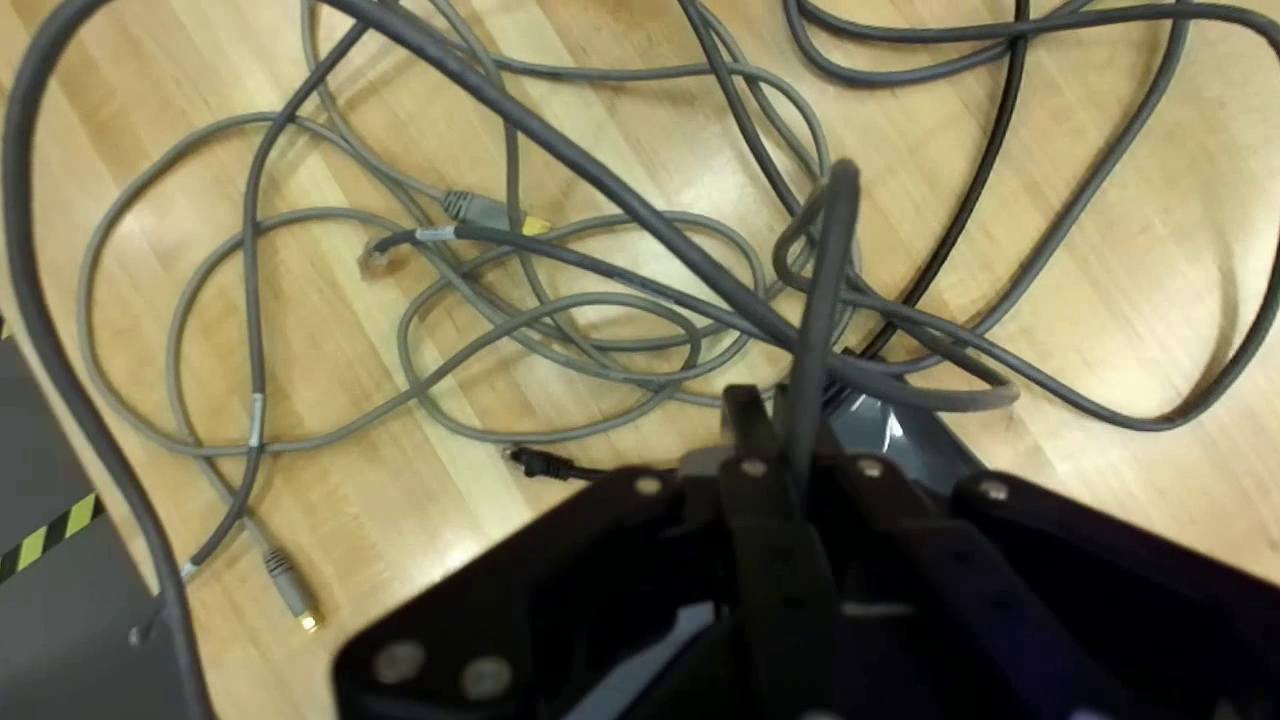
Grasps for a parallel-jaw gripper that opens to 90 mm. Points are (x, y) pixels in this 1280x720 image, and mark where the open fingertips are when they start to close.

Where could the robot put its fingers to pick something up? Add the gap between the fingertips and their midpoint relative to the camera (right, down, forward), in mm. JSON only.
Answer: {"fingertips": [[266, 588], [312, 554]], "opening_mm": 31, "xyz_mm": [-177, 107, 370]}

